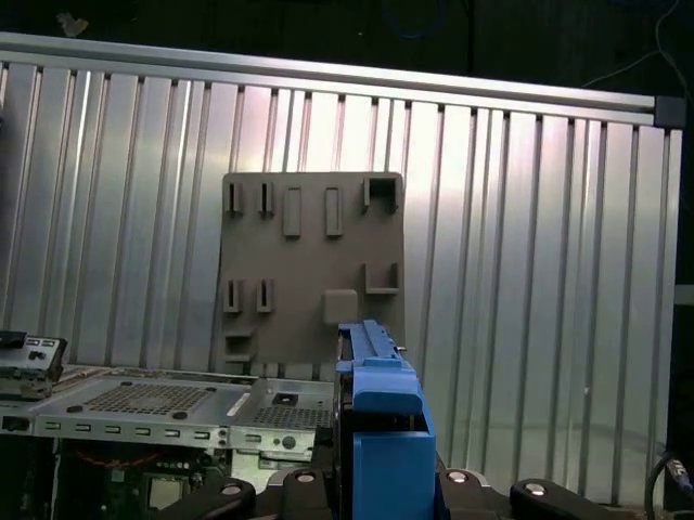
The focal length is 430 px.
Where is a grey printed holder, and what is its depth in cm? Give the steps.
Location: (309, 271)
Edge pixels: (310, 172), (310, 373)
Apparent size = 373 - 172 = 201 px
True size ~ 22.9 cm
Distance from the camera = focal length * true size / apparent size = 430 * 22.9 / 201 = 49.0 cm
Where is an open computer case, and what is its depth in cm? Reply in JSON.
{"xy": [164, 407], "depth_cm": 34.9}
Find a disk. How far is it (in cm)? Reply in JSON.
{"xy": [382, 433], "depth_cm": 10.8}
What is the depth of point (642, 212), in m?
0.509
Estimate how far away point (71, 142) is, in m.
0.495
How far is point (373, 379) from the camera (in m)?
0.111
